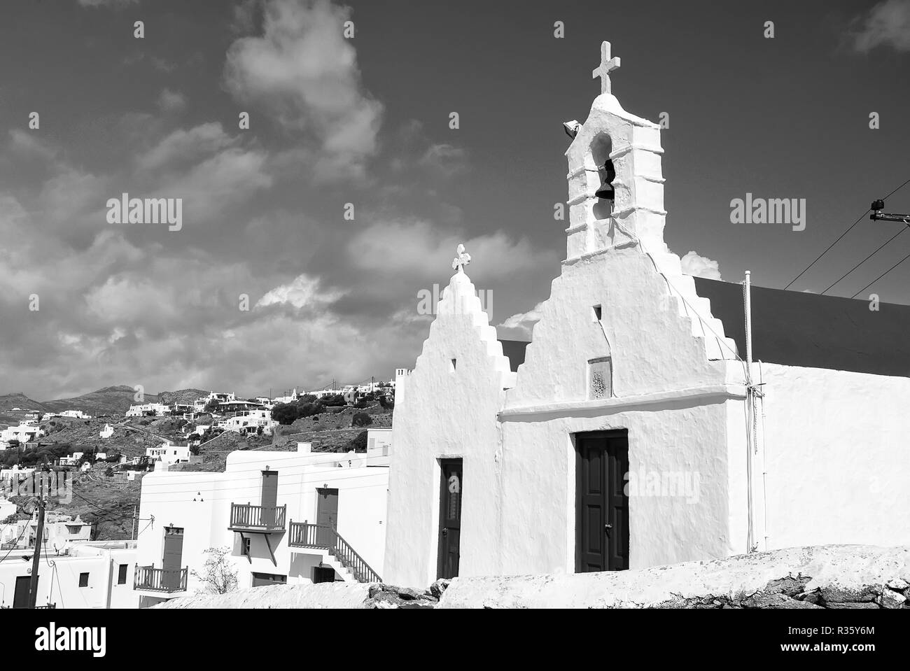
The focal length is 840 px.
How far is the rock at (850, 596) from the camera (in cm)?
550.0
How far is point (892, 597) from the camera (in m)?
5.312
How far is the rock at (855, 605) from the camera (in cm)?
538.3
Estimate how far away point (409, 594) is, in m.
8.070
